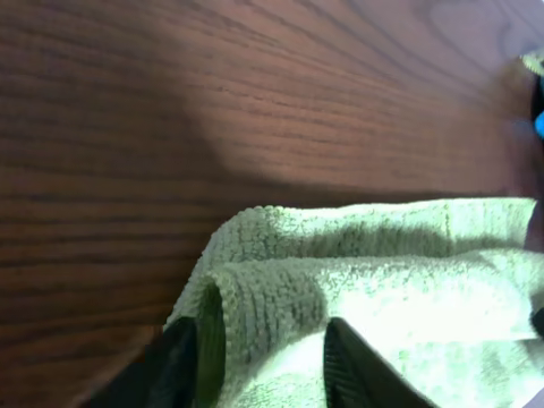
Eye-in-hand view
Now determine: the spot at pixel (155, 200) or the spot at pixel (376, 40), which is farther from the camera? spot at pixel (376, 40)
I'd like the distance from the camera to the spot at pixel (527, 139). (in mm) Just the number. 349
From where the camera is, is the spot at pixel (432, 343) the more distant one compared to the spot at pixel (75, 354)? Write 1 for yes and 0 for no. 1
